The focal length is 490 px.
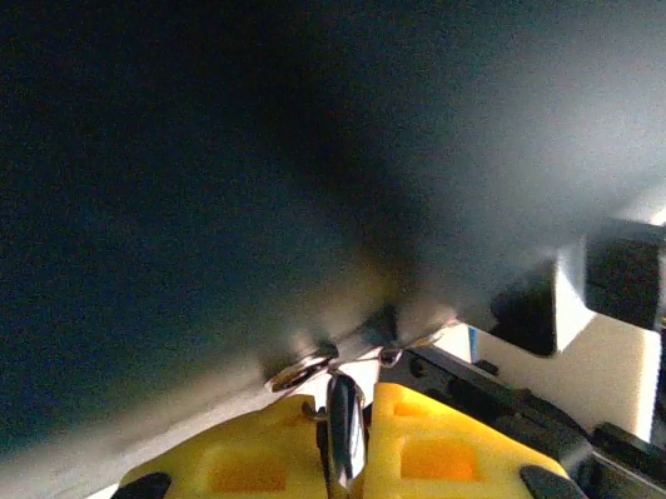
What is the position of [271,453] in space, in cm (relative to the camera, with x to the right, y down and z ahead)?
(-0.9, 2.9, 7.1)

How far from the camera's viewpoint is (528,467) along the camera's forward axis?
0.064m

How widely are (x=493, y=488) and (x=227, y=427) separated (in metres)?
0.040

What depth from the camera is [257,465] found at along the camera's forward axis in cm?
7.2

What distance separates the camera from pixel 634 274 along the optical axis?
11.5cm

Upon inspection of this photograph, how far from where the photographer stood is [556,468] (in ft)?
0.212

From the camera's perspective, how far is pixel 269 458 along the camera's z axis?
7.1 centimetres

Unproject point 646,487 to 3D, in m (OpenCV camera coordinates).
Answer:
(0.077, 0.058, 0.121)

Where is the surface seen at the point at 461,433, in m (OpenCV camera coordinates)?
(0.019, 0.027, 0.073)

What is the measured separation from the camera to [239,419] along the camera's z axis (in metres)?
0.080

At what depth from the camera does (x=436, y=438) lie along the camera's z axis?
0.073m

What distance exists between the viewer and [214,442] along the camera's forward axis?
0.073 m

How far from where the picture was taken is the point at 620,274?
0.380ft
